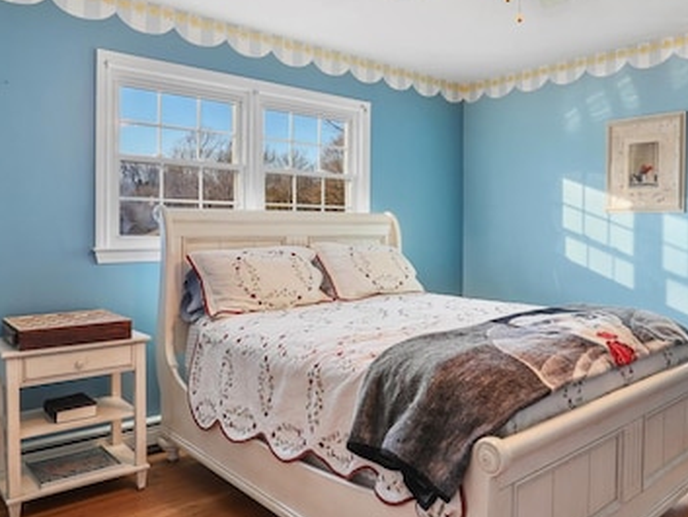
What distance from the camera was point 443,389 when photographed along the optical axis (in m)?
1.57

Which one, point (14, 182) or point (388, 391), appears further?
point (14, 182)

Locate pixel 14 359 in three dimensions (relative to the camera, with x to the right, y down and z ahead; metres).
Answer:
(-1.28, 0.39, 2.50)

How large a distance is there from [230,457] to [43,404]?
949 millimetres

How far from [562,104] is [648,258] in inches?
49.4

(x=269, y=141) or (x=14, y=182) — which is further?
(x=269, y=141)

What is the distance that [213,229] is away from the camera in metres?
3.19

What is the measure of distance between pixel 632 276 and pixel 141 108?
3.14m

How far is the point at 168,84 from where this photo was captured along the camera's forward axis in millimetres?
3312

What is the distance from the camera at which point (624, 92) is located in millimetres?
3568

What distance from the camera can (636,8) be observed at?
2860mm

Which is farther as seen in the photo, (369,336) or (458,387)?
(369,336)

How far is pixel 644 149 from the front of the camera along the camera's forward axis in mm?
3484

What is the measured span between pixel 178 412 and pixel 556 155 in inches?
117

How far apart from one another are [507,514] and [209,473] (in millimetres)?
1866

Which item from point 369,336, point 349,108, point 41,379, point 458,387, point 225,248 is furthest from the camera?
point 349,108

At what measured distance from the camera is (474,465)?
1480 millimetres

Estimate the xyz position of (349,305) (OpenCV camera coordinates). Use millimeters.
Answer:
(46, 238, 3032)

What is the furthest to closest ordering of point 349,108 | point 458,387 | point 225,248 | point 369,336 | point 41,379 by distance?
point 349,108, point 225,248, point 41,379, point 369,336, point 458,387

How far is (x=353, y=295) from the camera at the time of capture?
320 cm

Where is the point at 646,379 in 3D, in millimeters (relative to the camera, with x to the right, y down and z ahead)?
(1101, 439, 1998)

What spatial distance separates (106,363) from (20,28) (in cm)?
161

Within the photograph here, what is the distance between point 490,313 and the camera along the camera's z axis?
2.66 meters
